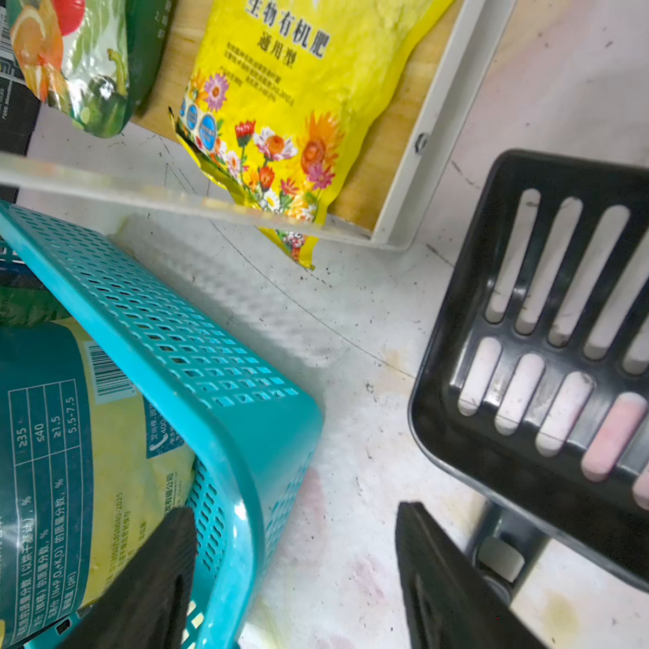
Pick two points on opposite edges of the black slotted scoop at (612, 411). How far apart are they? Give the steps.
Actual size ≈ 12.0 cm
Endpoints: (612, 572), (613, 164)
Size in pixels = sqrt((613 - 612)^2 + (572 - 164)^2) = 408 px
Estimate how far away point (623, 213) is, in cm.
11.3
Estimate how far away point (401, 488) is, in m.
0.189
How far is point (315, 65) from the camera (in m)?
0.135
